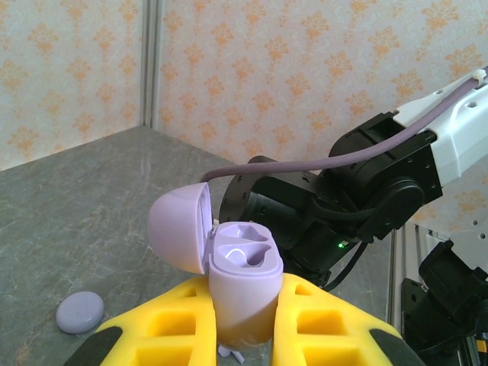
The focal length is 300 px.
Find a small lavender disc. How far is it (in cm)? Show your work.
Pixel: (80, 312)
Edges: (75, 294), (84, 331)
Size in the image = √((84 − 75)² + (331 − 294)²) = 38 px
Real size ≈ 4.5 cm
Depth = focal length × real size ÷ size in the image = 300 × 4.5 ÷ 38 = 35.5 cm
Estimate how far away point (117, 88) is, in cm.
77.0
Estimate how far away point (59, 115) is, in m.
0.654
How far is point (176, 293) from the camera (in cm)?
7.8
